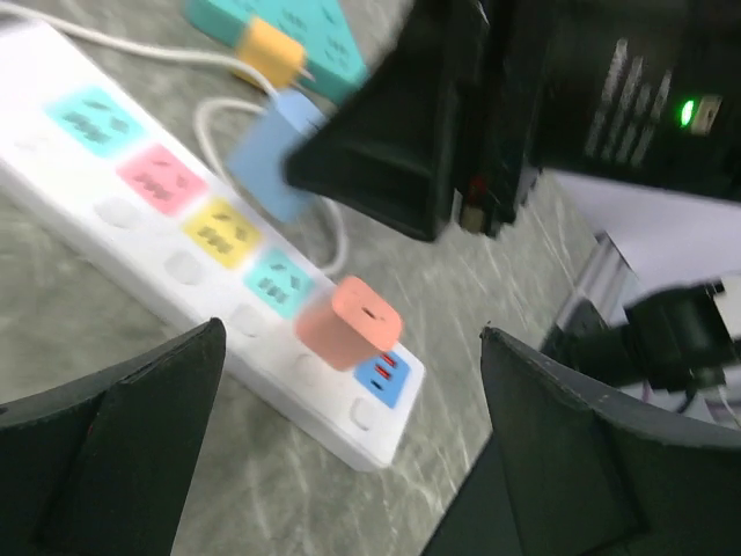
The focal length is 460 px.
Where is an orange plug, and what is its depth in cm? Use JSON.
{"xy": [349, 326], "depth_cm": 22.7}
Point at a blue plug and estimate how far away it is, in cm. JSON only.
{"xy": [276, 156], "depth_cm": 19.8}
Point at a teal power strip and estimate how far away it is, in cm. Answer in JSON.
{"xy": [291, 17], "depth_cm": 35.4}
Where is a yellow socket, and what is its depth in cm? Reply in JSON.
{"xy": [214, 226], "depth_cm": 25.0}
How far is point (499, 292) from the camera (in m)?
0.449
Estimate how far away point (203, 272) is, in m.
0.235
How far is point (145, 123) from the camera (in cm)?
24.8
